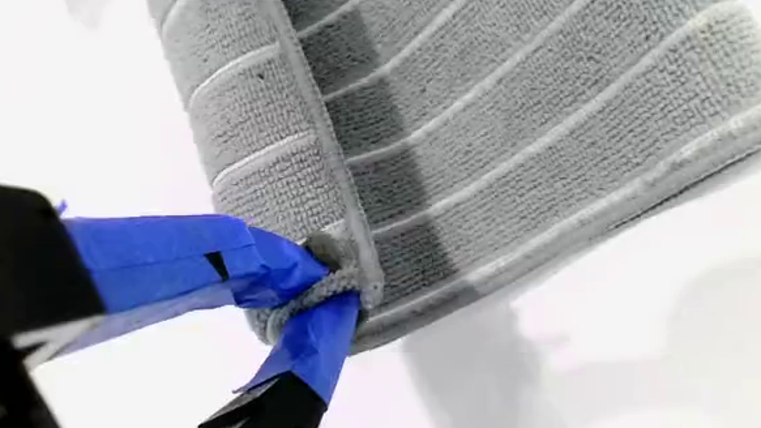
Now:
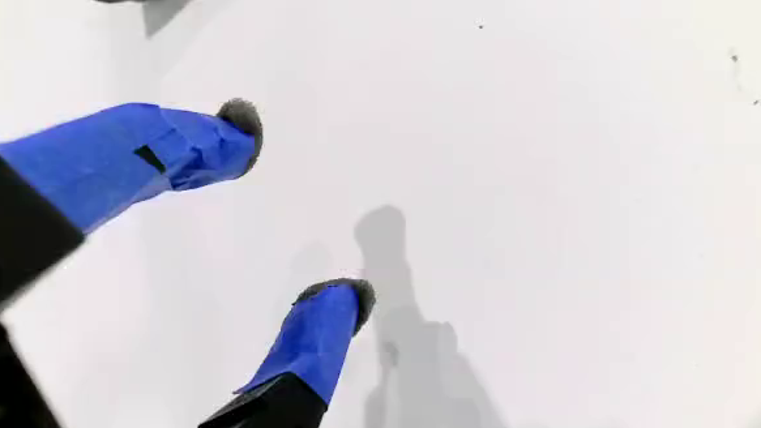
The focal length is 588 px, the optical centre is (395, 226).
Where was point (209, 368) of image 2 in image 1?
[470, 410]
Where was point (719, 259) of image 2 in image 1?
out of view
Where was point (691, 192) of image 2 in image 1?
out of view
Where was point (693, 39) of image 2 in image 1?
out of view
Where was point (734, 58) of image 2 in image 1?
out of view
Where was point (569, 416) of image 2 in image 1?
out of view
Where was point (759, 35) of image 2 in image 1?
out of view
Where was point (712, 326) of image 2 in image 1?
out of view
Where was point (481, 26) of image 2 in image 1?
out of view
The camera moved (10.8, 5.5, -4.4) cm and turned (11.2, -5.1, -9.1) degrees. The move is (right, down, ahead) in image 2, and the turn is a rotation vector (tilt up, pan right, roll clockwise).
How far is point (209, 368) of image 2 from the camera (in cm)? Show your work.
Match in image 1: (470, 410)
Lens distortion: small
Without the rotation = (470, 410) rotated by (-11.2, 5.1, 9.1) degrees = (490, 565)
Shift in x = 490 − 209 = 281 px
Pixels from centre = 490 − 395 = 95 px
Depth = (focal length × move right − pixels from centre × move ahead) ÷ shift = (588 × 10.8 − 95 × (-4.4)) ÷ 281 = (6350.4 − (-418)) ÷ 281 = 6768.4 ÷ 281 = 24.1 cm
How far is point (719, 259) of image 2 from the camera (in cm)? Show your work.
Match in image 1: out of view, so can't triangulate
Depth by eye ≈ 12.9 cm
